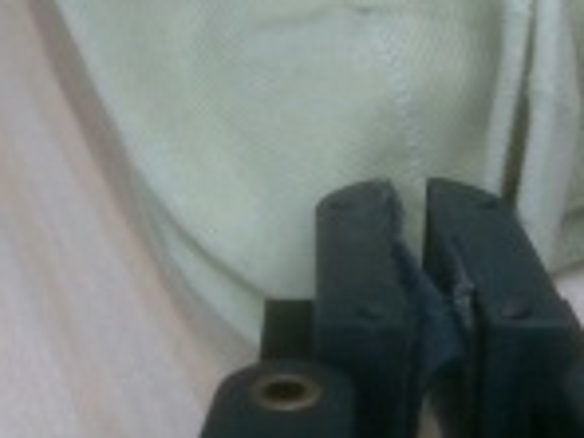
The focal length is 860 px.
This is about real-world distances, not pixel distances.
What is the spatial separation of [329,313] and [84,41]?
0.230ft

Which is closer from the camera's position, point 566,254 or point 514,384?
point 514,384

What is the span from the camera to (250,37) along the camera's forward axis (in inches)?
4.33

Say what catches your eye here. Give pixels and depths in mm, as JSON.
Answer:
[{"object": "sock", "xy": [321, 17], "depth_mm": 107}]

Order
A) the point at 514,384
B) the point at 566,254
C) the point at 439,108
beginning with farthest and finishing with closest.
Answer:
the point at 566,254, the point at 439,108, the point at 514,384

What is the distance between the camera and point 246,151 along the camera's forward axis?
10.2 cm

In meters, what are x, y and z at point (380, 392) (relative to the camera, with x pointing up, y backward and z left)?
(-0.014, -0.071, -0.007)

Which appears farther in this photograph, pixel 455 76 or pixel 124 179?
pixel 124 179

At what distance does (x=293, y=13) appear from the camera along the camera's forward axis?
0.111 metres

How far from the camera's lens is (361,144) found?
0.321 feet

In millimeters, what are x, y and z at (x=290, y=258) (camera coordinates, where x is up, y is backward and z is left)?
(-4, -97, 0)

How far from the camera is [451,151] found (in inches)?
3.80

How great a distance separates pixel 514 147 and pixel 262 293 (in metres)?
0.033

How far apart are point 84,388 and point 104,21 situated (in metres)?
0.053

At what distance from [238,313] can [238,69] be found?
1.20 inches

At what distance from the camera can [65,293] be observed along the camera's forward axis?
0.130 meters

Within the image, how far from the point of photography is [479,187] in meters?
0.095

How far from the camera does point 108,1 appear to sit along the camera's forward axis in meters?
0.127
